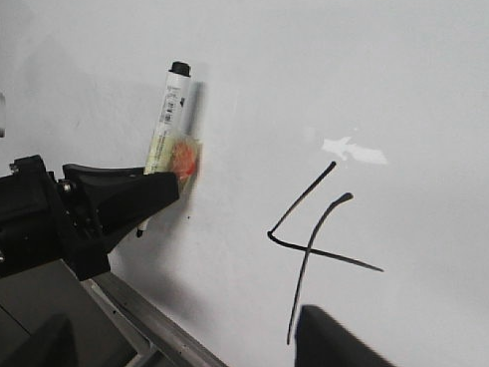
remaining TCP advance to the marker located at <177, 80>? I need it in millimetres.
About 235mm.
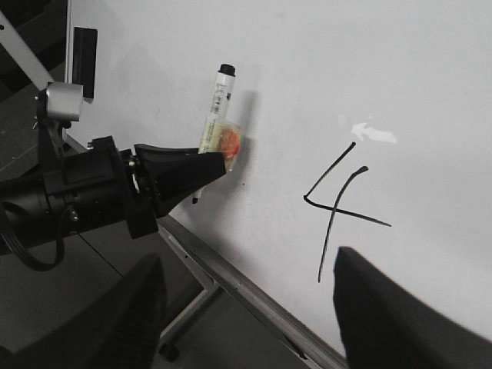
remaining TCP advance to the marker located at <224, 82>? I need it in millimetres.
About 220mm.
